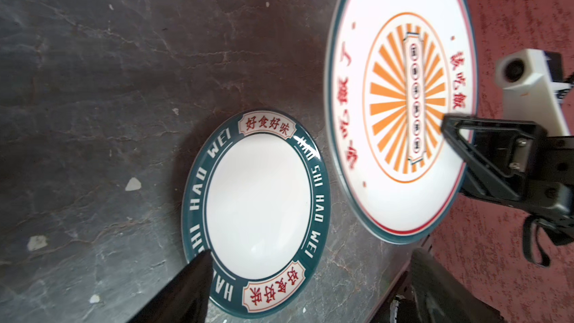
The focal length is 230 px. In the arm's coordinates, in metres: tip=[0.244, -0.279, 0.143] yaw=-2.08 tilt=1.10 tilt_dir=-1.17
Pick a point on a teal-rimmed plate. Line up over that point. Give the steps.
Teal-rimmed plate: pixel (256, 194)
Where the gripper would land: (188, 243)
Gap right in the picture: about 0.064 m
Gap up in the picture: about 0.035 m
Picture right, in the arm's axes = (cos(yaw), sin(yaw)) = (cos(-2.08), sin(-2.08)) = (-0.487, -0.873)
Picture up, in the arm's axes = (-sin(yaw), cos(yaw)) = (0.873, -0.487)
Move = gap right * picture right + gap up * picture up = 0.064 * (-0.487, -0.873) + 0.035 * (0.873, -0.487) = (-0.001, -0.073) m
Target = tip + move = (0.244, -0.279) + (-0.001, -0.073) = (0.243, -0.352) m
Length of the move = sqrt((-0.001)^2 + (-0.073)^2) = 0.073 m
Lined up before the move (within 0.02 m)? 0.073 >= 0.02, so no
